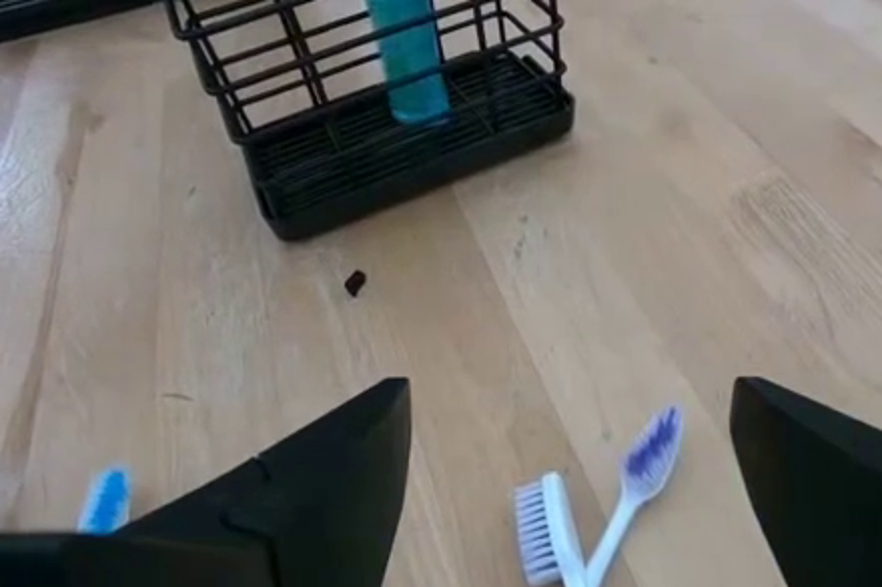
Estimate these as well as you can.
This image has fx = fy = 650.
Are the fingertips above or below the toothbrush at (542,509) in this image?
The fingertips appear above the toothbrush at (542,509) in the image.
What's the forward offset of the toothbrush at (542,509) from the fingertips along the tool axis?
Around 64 millimeters to go.
